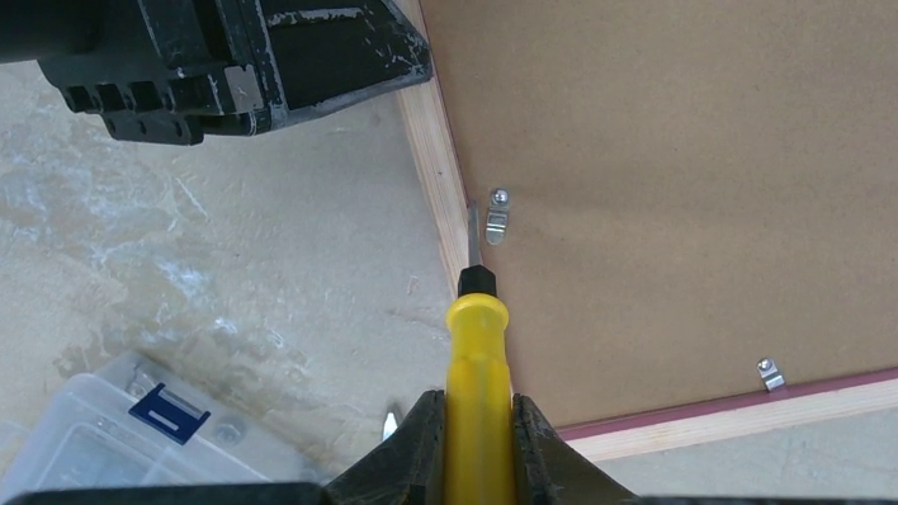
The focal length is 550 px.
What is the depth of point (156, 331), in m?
0.261
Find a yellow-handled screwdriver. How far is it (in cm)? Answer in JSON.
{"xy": [481, 491], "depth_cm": 11.1}
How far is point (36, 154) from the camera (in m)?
0.231
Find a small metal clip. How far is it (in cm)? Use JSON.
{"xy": [500, 196], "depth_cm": 22.5}
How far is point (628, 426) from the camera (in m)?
0.261
